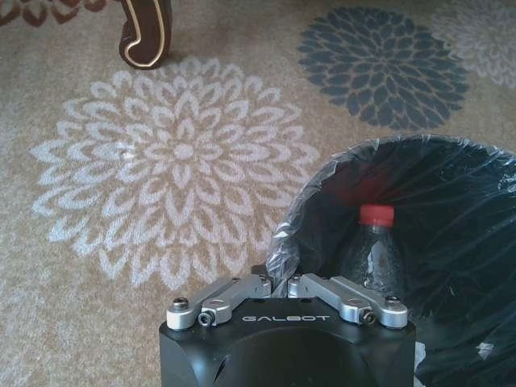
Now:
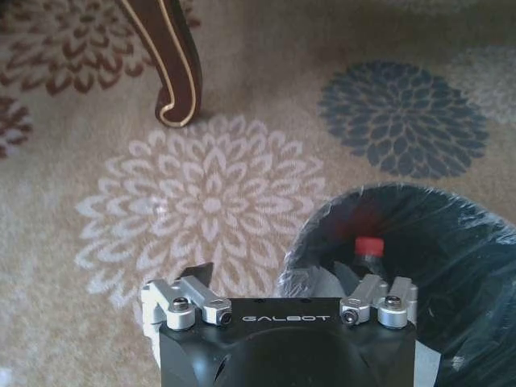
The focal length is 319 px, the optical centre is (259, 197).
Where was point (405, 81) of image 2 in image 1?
[388, 30]
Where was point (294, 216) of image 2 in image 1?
[270, 164]
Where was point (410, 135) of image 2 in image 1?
[391, 85]
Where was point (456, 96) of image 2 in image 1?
[439, 47]
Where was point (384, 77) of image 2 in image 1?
[367, 25]
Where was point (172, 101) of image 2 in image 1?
[138, 38]
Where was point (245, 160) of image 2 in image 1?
[219, 106]
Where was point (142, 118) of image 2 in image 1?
[105, 57]
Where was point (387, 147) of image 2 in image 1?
[367, 97]
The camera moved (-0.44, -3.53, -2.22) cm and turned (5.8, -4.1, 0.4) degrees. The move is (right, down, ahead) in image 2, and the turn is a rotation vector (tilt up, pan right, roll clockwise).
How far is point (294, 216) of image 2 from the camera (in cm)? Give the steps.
In image 1: (270, 164)
Lens distortion: small
With the camera's turn undone = (270, 164) rotated by (-5.8, 4.1, -0.4) degrees = (293, 196)
Shift in y = 196 - 216 = -20 px
Pixels from centre = 196 - 197 = -1 px
Depth = (focal length * move down - pixels from centre * move ahead) / shift = (319 * (-3.53) - (-1) * (-2.22)) / (-20) = (-1126.07 - 2.22) / (-20) = -1128.29 / (-20) = 56.4 cm
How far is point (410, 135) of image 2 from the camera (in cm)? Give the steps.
In image 1: (391, 85)
Lens distortion: small
With the camera's turn undone = (391, 85) rotated by (-5.8, 4.1, -0.4) degrees = (413, 116)
Shift in y = 116 - 135 = -19 px
Pixels from centre = 116 - 197 = -81 px
Depth = (focal length * move down - pixels from centre * move ahead) / shift = (319 * (-3.53) - (-81) * (-2.22)) / (-19) = (-1126.07 - 179.82) / (-19) = -1305.89 / (-19) = 68.7 cm
